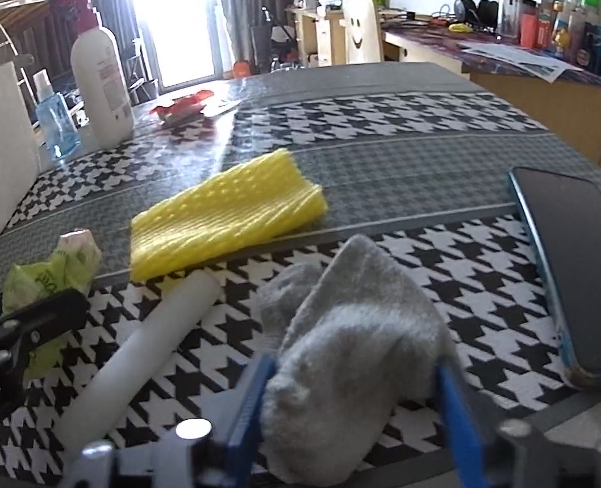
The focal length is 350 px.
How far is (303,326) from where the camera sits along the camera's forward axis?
0.119 m

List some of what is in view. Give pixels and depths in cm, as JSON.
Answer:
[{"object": "dark phone", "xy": [592, 277], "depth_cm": 12.0}, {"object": "white foam tube", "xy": [149, 334], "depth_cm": 13.5}, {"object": "grey sock", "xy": [353, 328], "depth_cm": 10.3}]

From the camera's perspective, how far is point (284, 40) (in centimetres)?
258.0

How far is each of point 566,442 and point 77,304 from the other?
0.211 m

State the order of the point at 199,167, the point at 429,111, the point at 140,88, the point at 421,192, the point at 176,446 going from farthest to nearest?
1. the point at 140,88
2. the point at 429,111
3. the point at 199,167
4. the point at 421,192
5. the point at 176,446

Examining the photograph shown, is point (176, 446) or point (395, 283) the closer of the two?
point (176, 446)

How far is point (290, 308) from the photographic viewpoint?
0.132 m

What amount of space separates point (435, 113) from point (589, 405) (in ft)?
0.935

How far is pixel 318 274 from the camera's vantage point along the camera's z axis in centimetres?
14.1

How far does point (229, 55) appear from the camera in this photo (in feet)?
10.479

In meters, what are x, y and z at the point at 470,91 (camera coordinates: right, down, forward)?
(0.199, -0.193, 0.361)

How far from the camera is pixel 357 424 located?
0.318ft

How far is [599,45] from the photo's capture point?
52.8cm

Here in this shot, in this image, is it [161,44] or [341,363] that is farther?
[161,44]

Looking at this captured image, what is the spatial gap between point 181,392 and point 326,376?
66 millimetres

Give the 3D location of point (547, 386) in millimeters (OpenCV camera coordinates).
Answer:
(94, 54, 101)

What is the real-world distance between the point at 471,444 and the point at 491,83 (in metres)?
0.626

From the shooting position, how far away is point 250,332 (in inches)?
5.59
